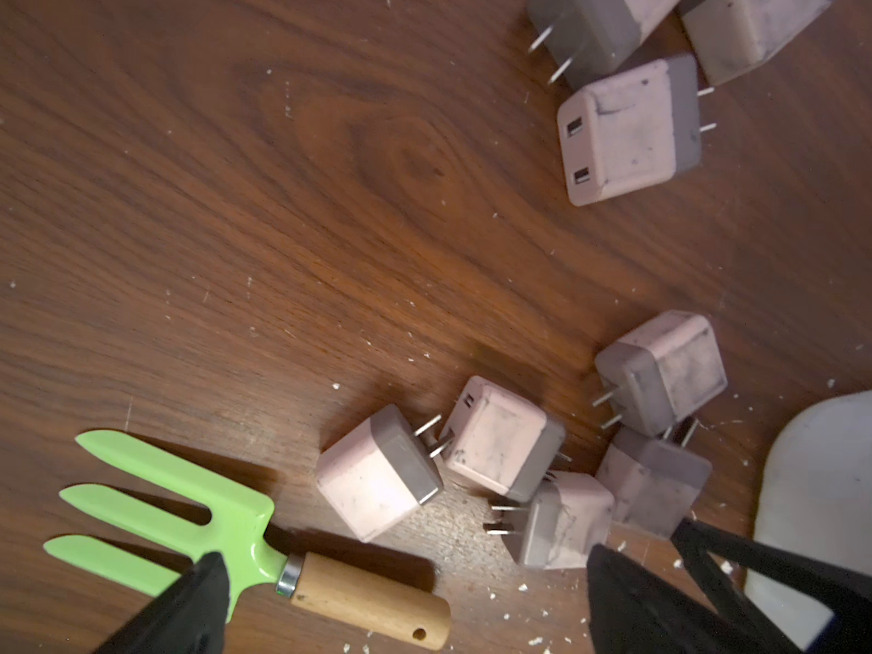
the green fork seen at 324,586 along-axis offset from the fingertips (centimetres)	4.5
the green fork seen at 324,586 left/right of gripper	left
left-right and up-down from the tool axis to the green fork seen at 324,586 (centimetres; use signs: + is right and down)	-3.7, 8.6
